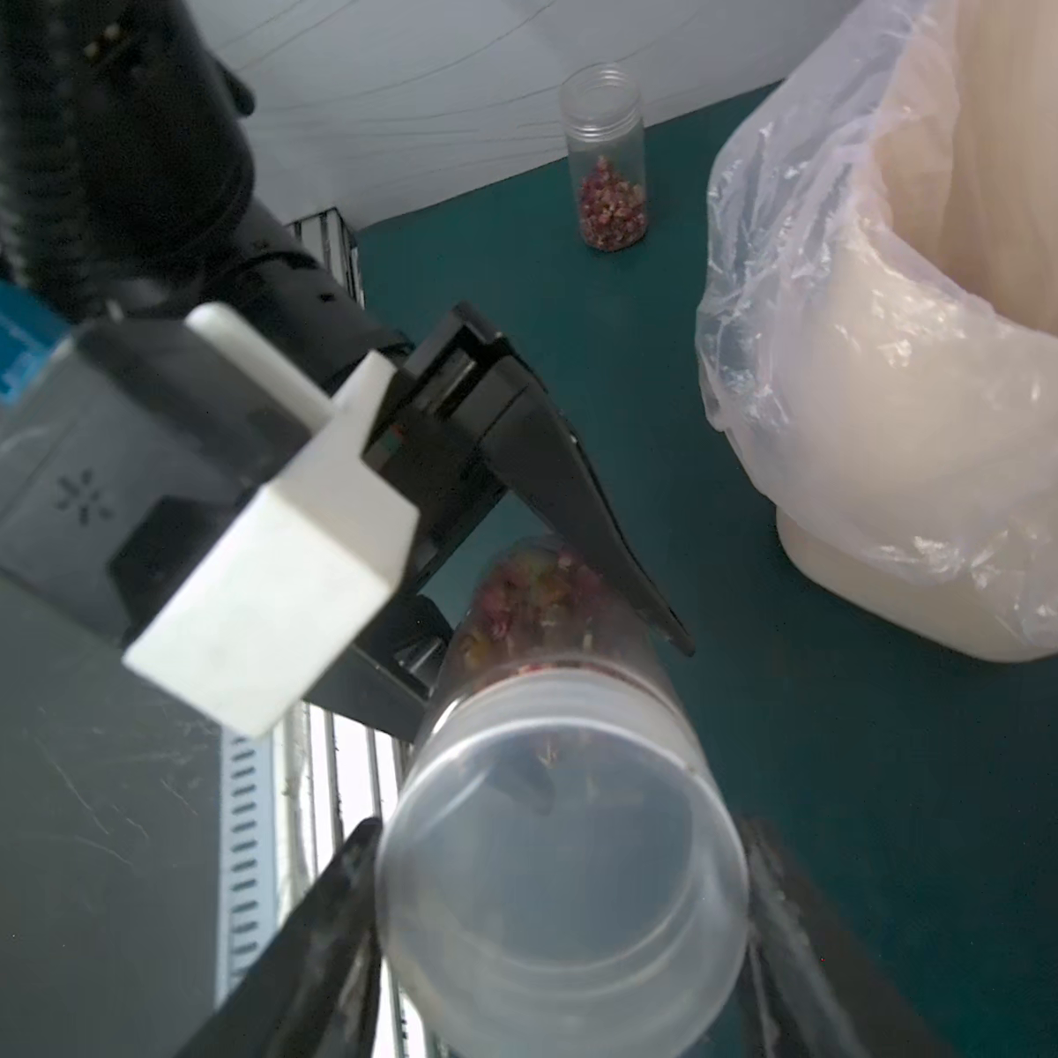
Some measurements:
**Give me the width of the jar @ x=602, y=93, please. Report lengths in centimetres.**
6.3 cm.

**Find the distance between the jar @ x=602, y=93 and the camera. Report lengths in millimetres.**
475 mm.

